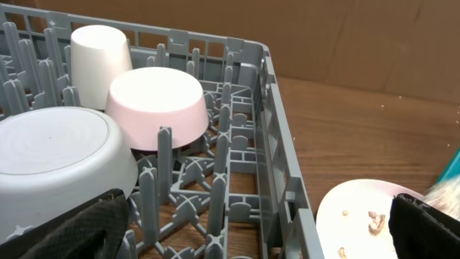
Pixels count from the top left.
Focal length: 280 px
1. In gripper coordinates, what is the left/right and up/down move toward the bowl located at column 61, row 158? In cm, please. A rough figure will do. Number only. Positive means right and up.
(-14, -5)
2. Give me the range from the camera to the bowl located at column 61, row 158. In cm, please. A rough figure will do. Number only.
20
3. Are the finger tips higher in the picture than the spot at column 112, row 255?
yes
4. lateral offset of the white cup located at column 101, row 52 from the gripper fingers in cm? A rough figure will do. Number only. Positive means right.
-18
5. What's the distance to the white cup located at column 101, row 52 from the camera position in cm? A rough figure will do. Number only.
30
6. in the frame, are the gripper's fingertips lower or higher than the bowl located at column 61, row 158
lower
